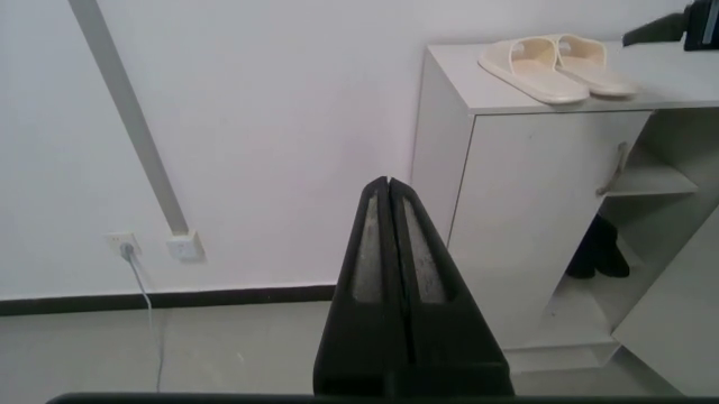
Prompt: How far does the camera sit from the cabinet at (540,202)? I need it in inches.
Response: 21.7

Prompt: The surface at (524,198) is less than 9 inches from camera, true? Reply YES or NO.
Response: NO

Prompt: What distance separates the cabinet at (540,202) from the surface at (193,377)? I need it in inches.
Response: 35.7

